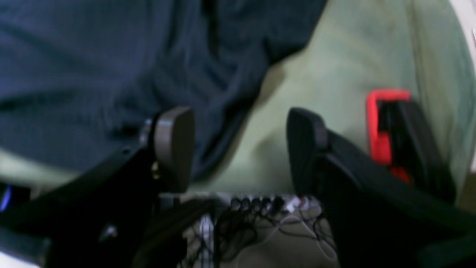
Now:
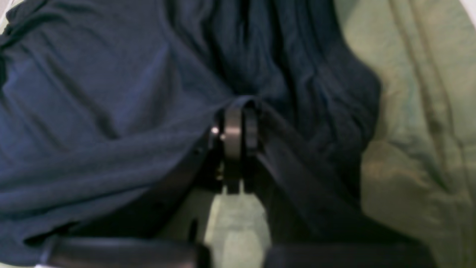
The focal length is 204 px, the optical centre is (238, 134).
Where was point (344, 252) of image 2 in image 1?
on the gripper
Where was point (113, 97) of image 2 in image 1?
out of view
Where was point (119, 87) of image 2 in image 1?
out of view
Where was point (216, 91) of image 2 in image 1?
out of view
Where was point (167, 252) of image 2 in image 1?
on the gripper
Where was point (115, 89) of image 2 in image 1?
out of view
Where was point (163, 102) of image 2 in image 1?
out of view
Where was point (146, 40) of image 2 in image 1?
out of view
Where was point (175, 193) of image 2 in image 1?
on the gripper
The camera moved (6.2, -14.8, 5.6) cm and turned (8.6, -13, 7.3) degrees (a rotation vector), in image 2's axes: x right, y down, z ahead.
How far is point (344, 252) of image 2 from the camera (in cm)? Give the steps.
Same point in image 1: it moves with the camera, so can't triangulate
Depth by eye ≈ 3.8 cm
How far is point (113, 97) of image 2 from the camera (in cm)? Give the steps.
Same point in image 1: out of view, so can't triangulate
Depth by eye ≈ 18.3 cm
